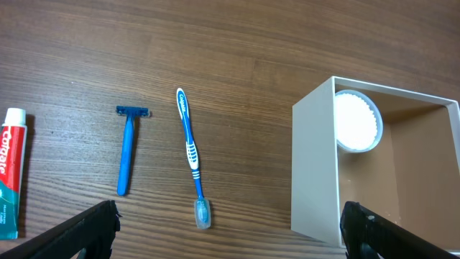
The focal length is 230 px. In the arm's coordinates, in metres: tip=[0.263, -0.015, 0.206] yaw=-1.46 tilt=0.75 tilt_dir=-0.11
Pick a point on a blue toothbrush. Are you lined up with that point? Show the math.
Blue toothbrush: at (202, 202)
Where the gripper would land, going straight down: (196, 201)
Error right in the image ~ 0.007 m
Error up in the image ~ -0.001 m
Image right, in the arm's axes = (cos(yaw), sin(yaw)) = (cos(-1.46), sin(-1.46)) = (0.111, -0.994)
Image up, in the arm's axes = (-sin(yaw), cos(yaw)) = (0.994, 0.111)
Move = error right * image right + error up * image up = 0.007 * (0.111, -0.994) + (-0.001) * (0.994, 0.111) = (0.000, -0.007) m
Goal = tip + move = (0.263, -0.015) + (0.000, -0.007) = (0.263, -0.022) m
Distance to move = sqrt(0.000**2 + (-0.007)**2) = 0.007 m
Lined up (within 0.02 m)? 0.007 < 0.02, so yes
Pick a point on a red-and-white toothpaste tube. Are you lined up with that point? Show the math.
Red-and-white toothpaste tube: at (13, 135)
Where the gripper would land, going straight down: (196, 201)
Error right in the image ~ -0.210 m
Error up in the image ~ 0.071 m
Image right, in the arm's axes = (cos(yaw), sin(yaw)) = (cos(-1.46), sin(-1.46)) = (0.111, -0.994)
Image up, in the arm's axes = (-sin(yaw), cos(yaw)) = (0.994, 0.111)
Move = error right * image right + error up * image up = -0.210 * (0.111, -0.994) + 0.071 * (0.994, 0.111) = (0.047, 0.217) m
Goal = tip + move = (0.263, -0.015) + (0.047, 0.217) = (0.310, 0.202) m
Distance to move = sqrt(0.047**2 + 0.217**2) = 0.222 m
Lined up (within 0.02 m)? 0.222 >= 0.02, so no
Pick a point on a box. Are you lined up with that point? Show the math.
Box: at (399, 178)
Where the gripper would land, going straight down: (196, 201)
Error right in the image ~ 0.319 m
Error up in the image ~ 0.034 m
Image right, in the arm's axes = (cos(yaw), sin(yaw)) = (cos(-1.46), sin(-1.46)) = (0.111, -0.994)
Image up, in the arm's axes = (-sin(yaw), cos(yaw)) = (0.994, 0.111)
Move = error right * image right + error up * image up = 0.319 * (0.111, -0.994) + 0.034 * (0.994, 0.111) = (0.069, -0.313) m
Goal = tip + move = (0.263, -0.015) + (0.069, -0.313) = (0.332, -0.328) m
Distance to move = sqrt(0.069**2 + (-0.313)**2) = 0.321 m
Lined up (within 0.02 m)? 0.321 >= 0.02, so no
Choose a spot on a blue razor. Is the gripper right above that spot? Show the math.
Blue razor: at (133, 111)
Where the gripper would land, going straight down: (196, 201)
Error right in the image ~ -0.086 m
Error up in the image ~ 0.111 m
Image right, in the arm's axes = (cos(yaw), sin(yaw)) = (cos(-1.46), sin(-1.46)) = (0.111, -0.994)
Image up, in the arm's axes = (-sin(yaw), cos(yaw)) = (0.994, 0.111)
Move = error right * image right + error up * image up = -0.086 * (0.111, -0.994) + 0.111 * (0.994, 0.111) = (0.101, 0.098) m
Goal = tip + move = (0.263, -0.015) + (0.101, 0.098) = (0.364, 0.083) m
Distance to move = sqrt(0.101**2 + 0.098**2) = 0.141 m
Lined up (within 0.02 m)? 0.141 >= 0.02, so no
